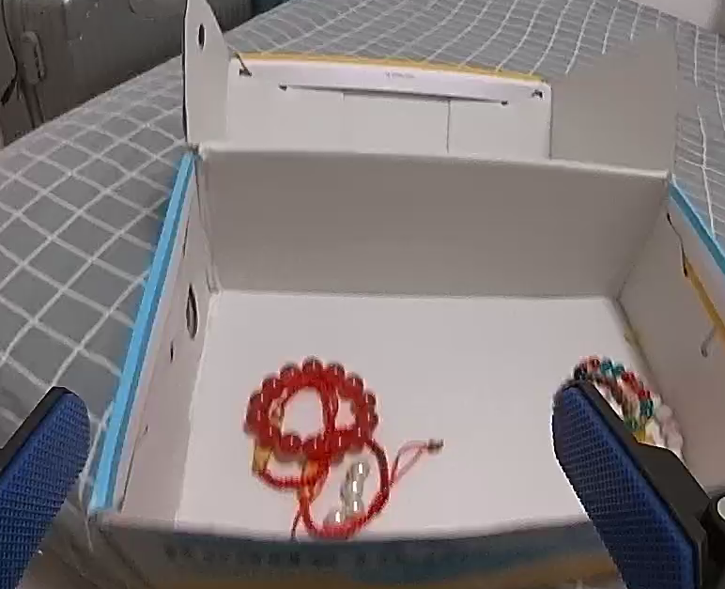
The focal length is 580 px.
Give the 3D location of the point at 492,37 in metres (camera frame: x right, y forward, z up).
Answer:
(0.241, 0.947, 0.456)

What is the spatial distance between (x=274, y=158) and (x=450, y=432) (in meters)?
0.20

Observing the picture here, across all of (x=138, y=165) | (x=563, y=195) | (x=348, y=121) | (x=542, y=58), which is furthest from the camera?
(x=542, y=58)

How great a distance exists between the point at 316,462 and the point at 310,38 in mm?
737

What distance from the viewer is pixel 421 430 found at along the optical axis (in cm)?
34.7

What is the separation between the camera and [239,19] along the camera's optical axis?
94.6 centimetres

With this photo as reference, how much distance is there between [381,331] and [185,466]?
16.3cm

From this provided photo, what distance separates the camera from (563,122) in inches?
21.77

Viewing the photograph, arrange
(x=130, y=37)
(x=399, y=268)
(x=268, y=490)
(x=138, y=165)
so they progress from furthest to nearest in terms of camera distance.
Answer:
(x=130, y=37) → (x=138, y=165) → (x=399, y=268) → (x=268, y=490)

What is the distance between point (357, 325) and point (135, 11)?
63.0 cm

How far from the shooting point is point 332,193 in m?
0.36

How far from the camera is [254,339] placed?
1.255 ft

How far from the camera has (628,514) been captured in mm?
81

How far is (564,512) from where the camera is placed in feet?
1.02

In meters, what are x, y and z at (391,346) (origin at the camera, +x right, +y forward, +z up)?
(0.020, 0.392, -0.035)

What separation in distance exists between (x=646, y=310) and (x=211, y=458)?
1.058 ft

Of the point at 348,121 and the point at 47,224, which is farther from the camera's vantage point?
the point at 348,121

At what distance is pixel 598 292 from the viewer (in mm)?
440

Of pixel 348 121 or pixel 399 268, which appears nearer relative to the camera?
pixel 399 268

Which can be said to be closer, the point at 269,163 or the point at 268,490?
the point at 268,490

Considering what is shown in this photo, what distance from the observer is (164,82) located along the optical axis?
2.159ft

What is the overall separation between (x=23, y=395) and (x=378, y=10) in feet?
2.97

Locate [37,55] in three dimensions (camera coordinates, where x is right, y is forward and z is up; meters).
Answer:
(-0.460, 0.673, 0.331)
